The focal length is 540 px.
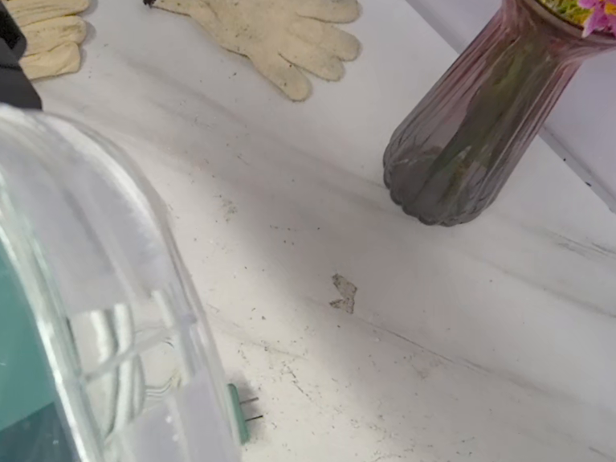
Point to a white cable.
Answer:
[128,352]

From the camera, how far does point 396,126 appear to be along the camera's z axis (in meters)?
0.561

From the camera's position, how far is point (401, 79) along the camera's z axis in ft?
1.941

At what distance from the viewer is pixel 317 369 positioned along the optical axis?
433 millimetres

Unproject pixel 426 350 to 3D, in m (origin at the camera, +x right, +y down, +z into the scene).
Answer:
(0.095, 0.095, 0.464)

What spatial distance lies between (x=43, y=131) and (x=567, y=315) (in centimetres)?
50.8

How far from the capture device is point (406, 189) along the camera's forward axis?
0.501 m

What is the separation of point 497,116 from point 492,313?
16.3cm

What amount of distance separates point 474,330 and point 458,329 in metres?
0.015

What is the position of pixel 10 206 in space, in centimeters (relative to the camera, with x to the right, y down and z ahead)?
(-4.5, -0.4, 7.6)

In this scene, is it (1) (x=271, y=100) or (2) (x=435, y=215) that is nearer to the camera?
(2) (x=435, y=215)

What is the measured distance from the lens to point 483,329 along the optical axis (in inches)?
19.11

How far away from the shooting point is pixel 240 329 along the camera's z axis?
1.419ft

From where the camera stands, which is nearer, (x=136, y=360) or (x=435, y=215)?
(x=136, y=360)

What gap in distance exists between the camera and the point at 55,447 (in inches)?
3.68

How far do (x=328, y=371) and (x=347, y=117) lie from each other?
23.9 centimetres

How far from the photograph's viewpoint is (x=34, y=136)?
89mm

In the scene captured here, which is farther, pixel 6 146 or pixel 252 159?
pixel 252 159
